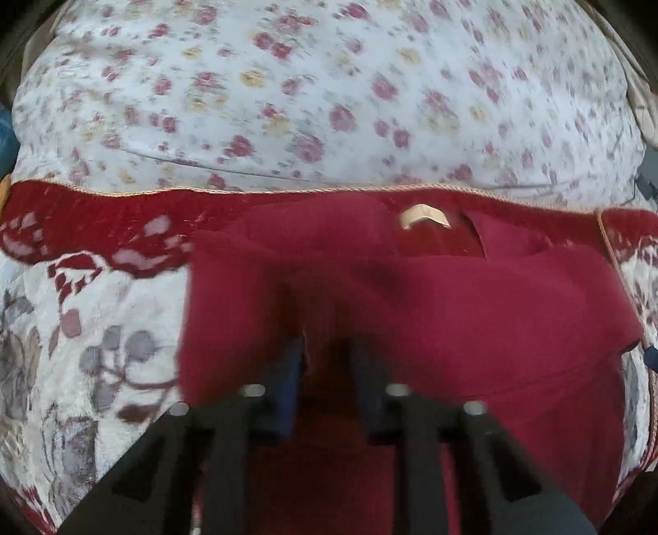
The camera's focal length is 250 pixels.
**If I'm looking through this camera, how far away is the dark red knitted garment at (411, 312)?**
about 0.13 m

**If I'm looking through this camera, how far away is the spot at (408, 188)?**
about 0.27 m

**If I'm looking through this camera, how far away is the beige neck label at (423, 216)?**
about 0.21 m

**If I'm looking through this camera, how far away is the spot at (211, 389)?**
about 0.10 m

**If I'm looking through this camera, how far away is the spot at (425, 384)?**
about 0.11 m

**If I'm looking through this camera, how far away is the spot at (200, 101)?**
about 0.21 m

